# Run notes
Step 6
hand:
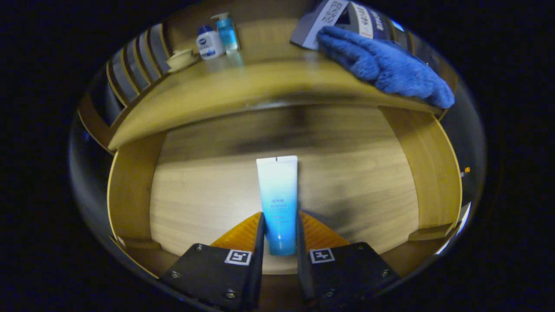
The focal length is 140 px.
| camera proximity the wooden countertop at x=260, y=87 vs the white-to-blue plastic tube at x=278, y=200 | the wooden countertop |
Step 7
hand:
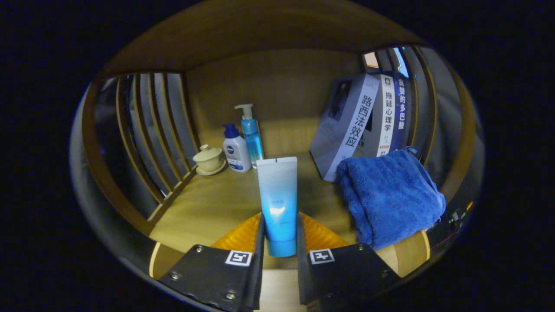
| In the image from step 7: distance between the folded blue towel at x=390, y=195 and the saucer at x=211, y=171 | 38.0 cm |
